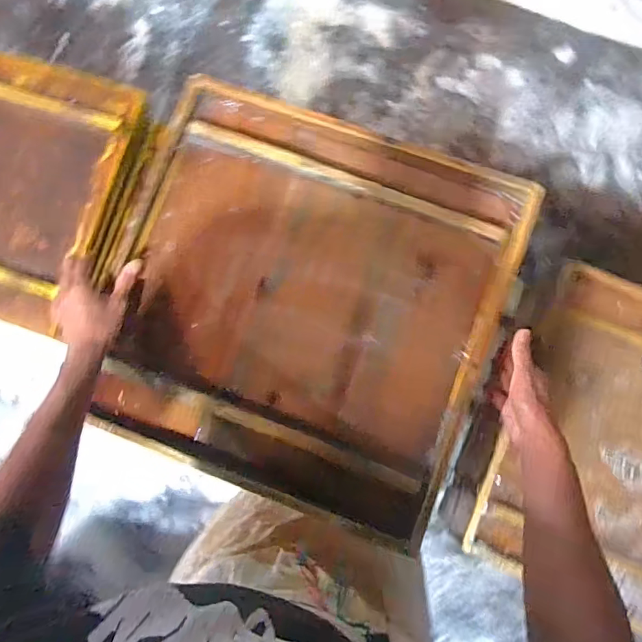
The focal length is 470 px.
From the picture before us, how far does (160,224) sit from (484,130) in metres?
1.465

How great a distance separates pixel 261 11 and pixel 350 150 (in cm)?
126.2

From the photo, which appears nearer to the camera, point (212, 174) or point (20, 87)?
point (212, 174)

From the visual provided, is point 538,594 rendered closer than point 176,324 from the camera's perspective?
Yes

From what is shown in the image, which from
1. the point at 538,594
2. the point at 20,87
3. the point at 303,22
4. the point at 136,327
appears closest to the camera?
the point at 538,594

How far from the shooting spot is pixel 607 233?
1.556 metres

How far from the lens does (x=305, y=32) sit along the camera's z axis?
62.91 inches

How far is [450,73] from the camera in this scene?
5.437 ft

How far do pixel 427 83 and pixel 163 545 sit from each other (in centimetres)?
173.2

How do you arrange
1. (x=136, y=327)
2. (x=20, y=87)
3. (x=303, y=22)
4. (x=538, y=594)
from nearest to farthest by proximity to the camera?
(x=538, y=594) → (x=136, y=327) → (x=20, y=87) → (x=303, y=22)

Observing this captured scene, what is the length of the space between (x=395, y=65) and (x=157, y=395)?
1.493 metres

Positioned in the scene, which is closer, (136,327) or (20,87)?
(136,327)

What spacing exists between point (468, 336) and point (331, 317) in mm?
205

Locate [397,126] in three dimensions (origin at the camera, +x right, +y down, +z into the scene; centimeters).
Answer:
(28.0, -71.4, 172.2)

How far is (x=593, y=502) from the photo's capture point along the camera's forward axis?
0.851 m

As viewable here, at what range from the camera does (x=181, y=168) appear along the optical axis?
0.717 metres

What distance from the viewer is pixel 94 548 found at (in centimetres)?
128.6

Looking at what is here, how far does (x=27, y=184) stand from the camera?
0.873 meters

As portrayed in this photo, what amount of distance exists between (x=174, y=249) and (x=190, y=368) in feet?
0.606

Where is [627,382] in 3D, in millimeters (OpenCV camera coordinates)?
(546, 110, 874)

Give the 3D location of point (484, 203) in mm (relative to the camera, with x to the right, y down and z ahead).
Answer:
(242, -176, 710)

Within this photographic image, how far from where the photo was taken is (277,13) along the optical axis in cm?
162.6

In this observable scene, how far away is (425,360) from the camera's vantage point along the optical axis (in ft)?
2.358
